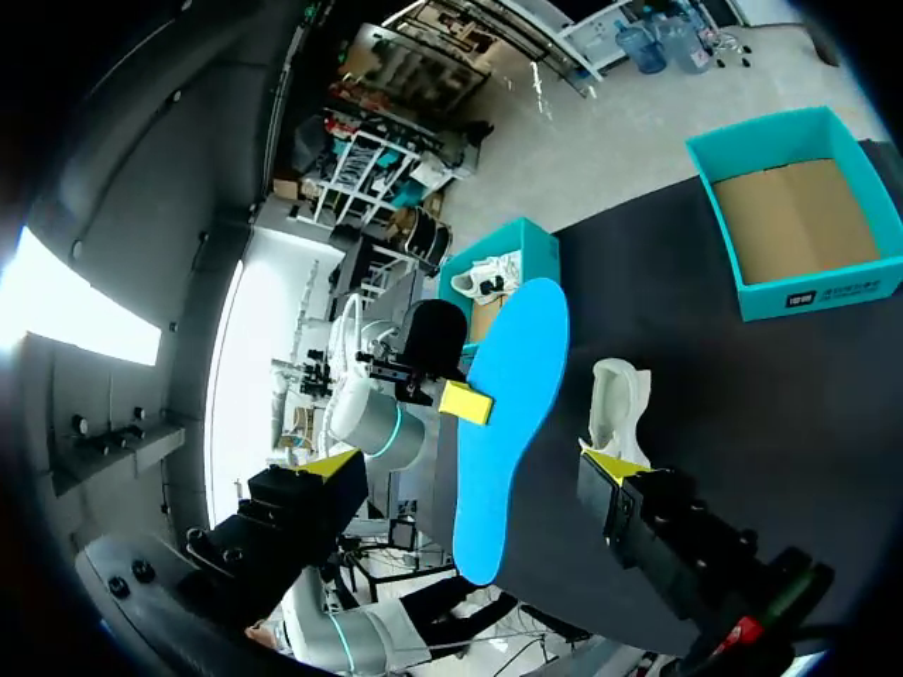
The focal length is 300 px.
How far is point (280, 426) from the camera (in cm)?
131.7
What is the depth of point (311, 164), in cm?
264.4
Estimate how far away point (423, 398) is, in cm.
28.3
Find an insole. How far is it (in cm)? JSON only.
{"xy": [522, 356], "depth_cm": 20.9}
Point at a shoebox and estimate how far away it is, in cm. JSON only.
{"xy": [522, 233], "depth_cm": 63.6}
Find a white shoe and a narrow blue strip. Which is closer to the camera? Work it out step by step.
White shoe: pixel (494, 275), depth ≈ 78.3 cm
Narrow blue strip: pixel (392, 436), depth ≈ 40.8 cm
Comparison: 40.8 < 78.3
Closer: narrow blue strip
